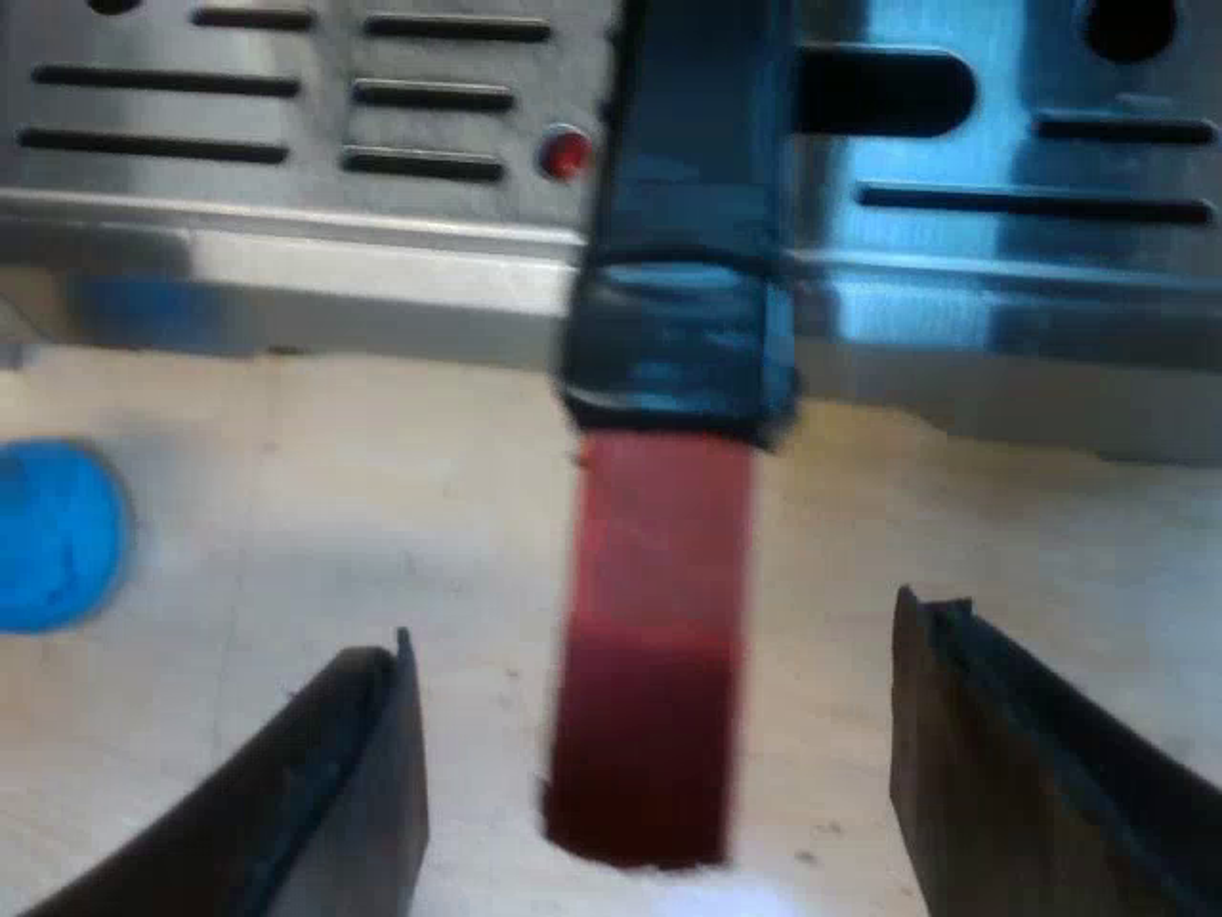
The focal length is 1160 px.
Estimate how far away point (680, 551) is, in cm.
13.1
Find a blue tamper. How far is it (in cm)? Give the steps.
Position in the image: (48, 535)
Opposite edges: (66, 440), (66, 625)
Span in pixels = 625 - 440 = 185 px
Real span ≈ 4.9 cm
Depth = focal length * real span / span in pixels = 1160 * 4.9 / 185 = 30.7 cm
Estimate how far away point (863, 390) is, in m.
0.248
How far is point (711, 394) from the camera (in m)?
0.132
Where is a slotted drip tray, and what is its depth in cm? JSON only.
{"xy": [287, 115], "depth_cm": 26.1}
